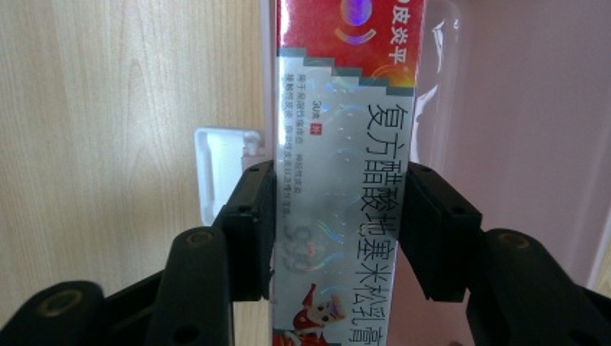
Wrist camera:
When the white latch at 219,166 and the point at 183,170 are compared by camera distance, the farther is the point at 183,170.
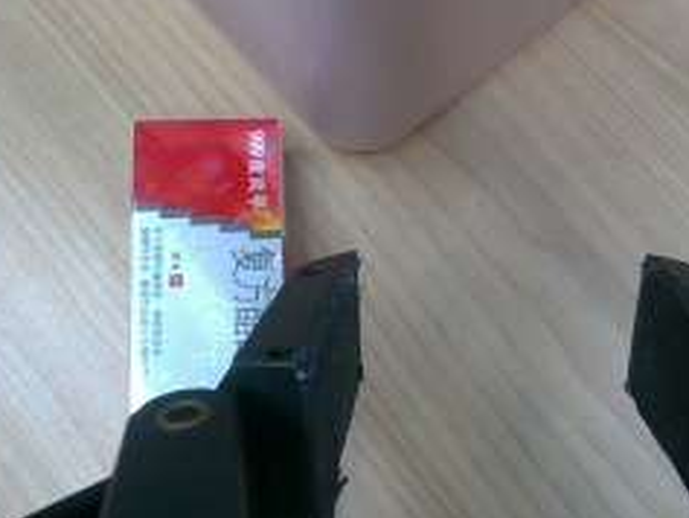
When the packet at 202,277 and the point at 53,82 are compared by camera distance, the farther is the point at 53,82.
